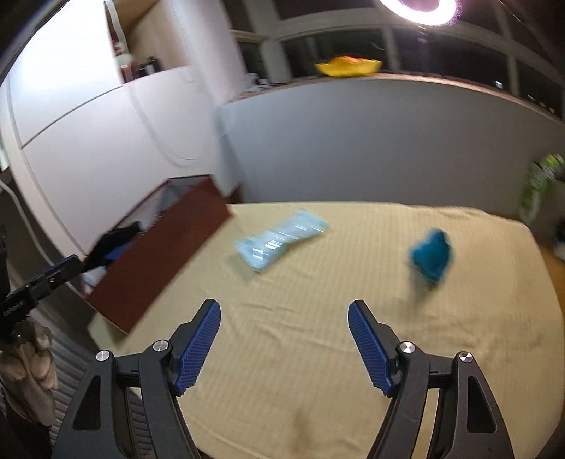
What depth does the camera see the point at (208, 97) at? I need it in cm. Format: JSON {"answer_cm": 60.6}
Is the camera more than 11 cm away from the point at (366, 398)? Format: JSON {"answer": true}
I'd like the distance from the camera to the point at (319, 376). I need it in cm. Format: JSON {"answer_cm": 17.8}
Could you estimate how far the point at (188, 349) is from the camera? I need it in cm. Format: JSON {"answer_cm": 7.1}
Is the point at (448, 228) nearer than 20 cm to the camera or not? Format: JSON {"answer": false}
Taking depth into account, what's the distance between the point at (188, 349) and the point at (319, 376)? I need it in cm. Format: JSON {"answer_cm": 15.3}
